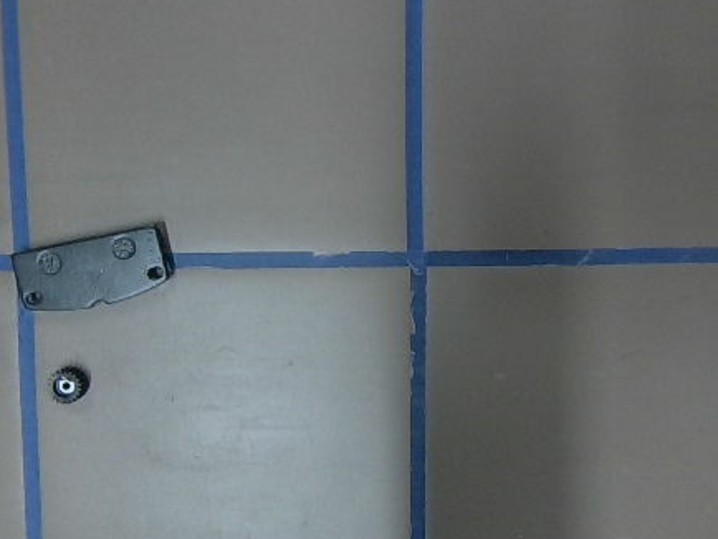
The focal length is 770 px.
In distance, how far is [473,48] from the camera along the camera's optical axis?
0.461 metres

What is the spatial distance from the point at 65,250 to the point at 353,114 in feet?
0.621

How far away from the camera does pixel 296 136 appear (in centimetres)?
46.7

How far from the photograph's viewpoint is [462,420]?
47.3cm

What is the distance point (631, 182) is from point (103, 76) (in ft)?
1.059

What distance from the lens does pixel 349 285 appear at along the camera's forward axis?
47.1cm

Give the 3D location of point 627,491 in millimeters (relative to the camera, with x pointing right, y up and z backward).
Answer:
(170, -141, -472)

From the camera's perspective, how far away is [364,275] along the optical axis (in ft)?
1.544

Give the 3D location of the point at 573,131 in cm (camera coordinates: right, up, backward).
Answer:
(12.9, 8.3, -46.2)

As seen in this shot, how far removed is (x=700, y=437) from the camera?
469 mm

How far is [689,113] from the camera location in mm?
459

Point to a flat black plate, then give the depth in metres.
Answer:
[95,265], 0.465 metres

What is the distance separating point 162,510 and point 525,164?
0.311 metres

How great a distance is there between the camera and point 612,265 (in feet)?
1.526

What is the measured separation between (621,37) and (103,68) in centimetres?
30.9
